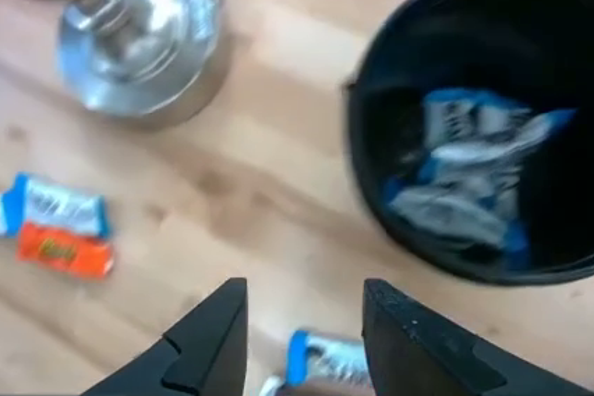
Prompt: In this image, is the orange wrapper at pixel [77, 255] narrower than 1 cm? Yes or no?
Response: No.

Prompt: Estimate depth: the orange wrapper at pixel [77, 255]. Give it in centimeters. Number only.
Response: 33.9

